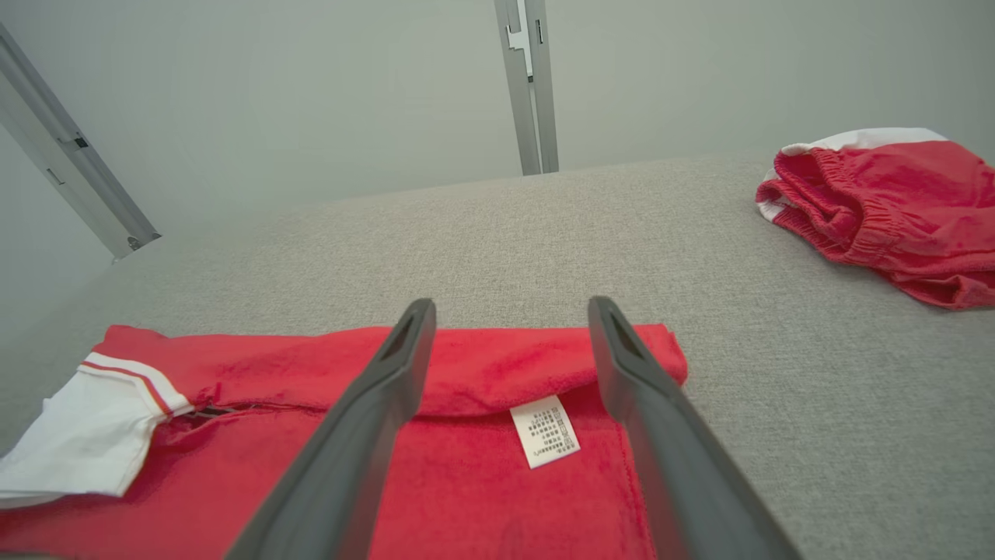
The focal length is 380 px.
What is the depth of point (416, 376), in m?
0.087
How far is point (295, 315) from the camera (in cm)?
31.0
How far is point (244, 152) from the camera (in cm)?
81.3
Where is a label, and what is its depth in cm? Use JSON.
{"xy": [546, 432], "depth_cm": 18.8}
